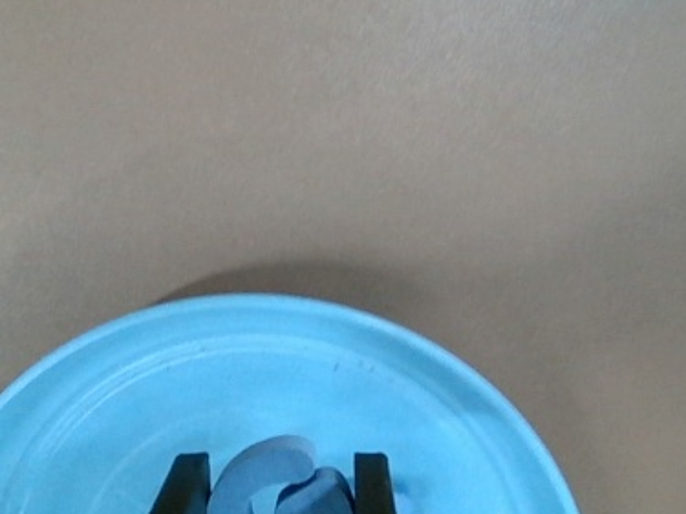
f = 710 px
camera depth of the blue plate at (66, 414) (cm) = 20.9
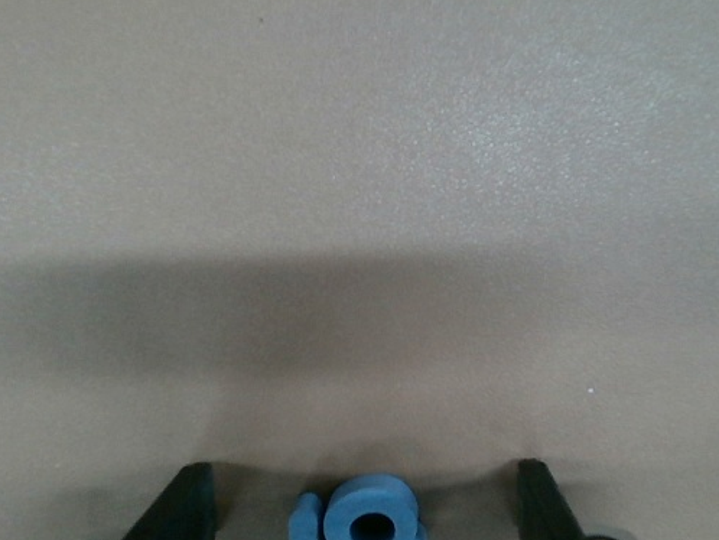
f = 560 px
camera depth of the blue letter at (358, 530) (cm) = 14.0
